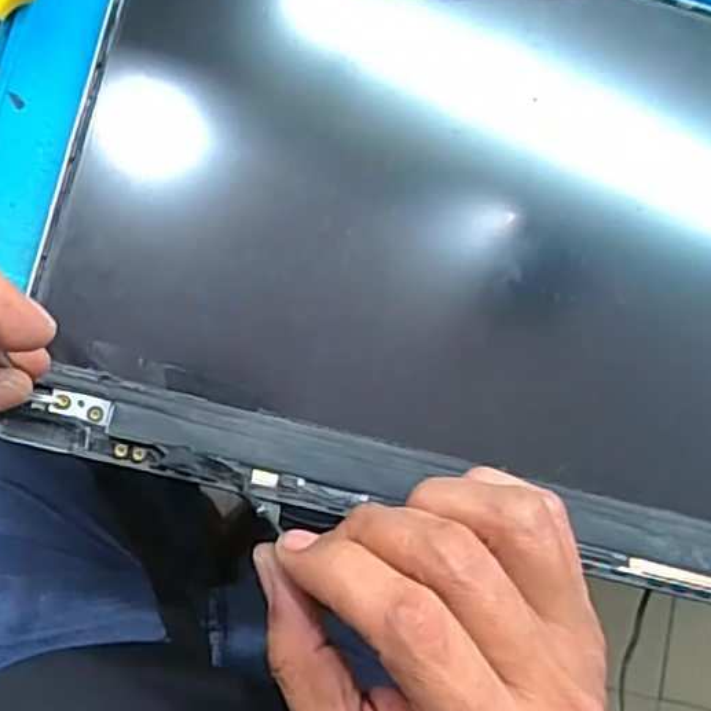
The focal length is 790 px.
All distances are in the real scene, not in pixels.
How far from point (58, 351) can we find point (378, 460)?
11.9 cm

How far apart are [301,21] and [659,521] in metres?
0.564

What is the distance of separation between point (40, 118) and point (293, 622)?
0.196 meters

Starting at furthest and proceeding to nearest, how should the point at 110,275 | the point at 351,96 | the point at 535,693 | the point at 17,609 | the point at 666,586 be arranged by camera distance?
the point at 351,96 → the point at 17,609 → the point at 666,586 → the point at 110,275 → the point at 535,693

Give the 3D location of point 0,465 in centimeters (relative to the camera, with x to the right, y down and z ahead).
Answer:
(-21.0, 6.5, 44.7)

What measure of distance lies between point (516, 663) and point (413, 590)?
0.108ft

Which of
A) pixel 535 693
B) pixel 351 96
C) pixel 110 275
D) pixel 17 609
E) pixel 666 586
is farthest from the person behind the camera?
pixel 351 96

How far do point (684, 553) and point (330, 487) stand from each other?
131 millimetres

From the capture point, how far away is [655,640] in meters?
1.106

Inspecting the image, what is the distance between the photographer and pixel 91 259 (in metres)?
0.266

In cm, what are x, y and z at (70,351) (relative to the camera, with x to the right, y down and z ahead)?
(-9.9, -0.1, 26.2)

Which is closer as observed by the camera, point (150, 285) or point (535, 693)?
point (535, 693)

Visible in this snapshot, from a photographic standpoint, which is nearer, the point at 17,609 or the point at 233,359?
the point at 233,359

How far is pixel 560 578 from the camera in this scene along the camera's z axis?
0.236m

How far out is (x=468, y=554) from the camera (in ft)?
0.735

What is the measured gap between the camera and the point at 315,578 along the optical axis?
0.229 metres

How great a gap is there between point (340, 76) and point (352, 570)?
1.983 feet

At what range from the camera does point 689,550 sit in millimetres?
309

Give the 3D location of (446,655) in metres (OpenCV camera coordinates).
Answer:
(0.022, 0.077, 0.212)

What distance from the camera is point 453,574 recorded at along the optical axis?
0.726ft

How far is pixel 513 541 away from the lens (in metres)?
0.231

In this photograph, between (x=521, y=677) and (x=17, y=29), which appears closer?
(x=521, y=677)

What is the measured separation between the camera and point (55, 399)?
262 millimetres
